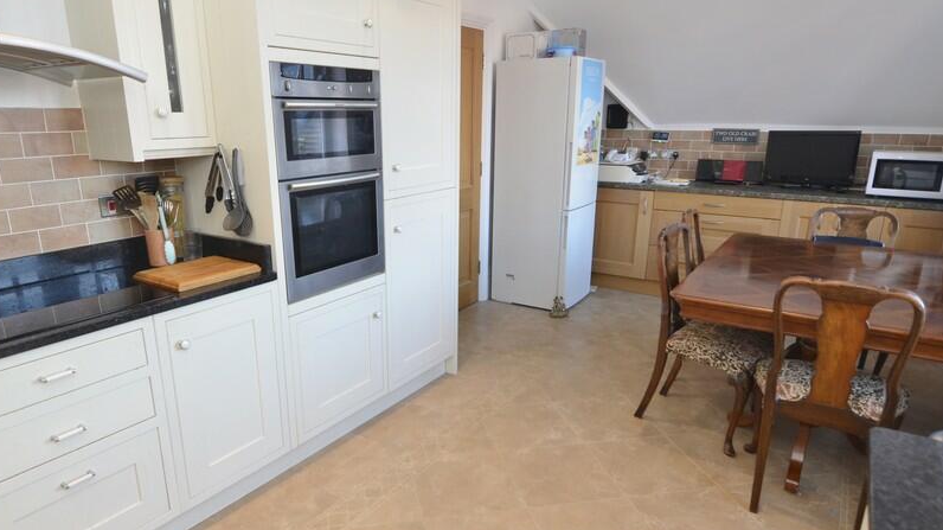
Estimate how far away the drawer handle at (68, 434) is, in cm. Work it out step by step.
Edge pixels: (50, 441), (86, 426)
True span: about 11.4 cm
Span in pixels = sqrt((86 - 50)^2 + (441 - 426)^2) = 39 px
Focal length: about 540 px
Distance from the camera = focal length * true span / span in pixels = 540 * 11.4 / 39 = 157.8 cm
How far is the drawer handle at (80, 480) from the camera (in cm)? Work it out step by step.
Edge pixels: (60, 488), (96, 473)
True span: about 11.7 cm
Span in pixels = sqrt((96 - 60)^2 + (488 - 473)^2) = 39 px
Distance from the camera = focal length * true span / span in pixels = 540 * 11.7 / 39 = 162.0 cm
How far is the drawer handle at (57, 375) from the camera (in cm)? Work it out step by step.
Edge pixels: (38, 382), (77, 370)
True span: about 11.5 cm
Span in pixels = sqrt((77 - 38)^2 + (382 - 370)^2) = 41 px
Distance from the camera = focal length * true span / span in pixels = 540 * 11.5 / 41 = 151.5 cm
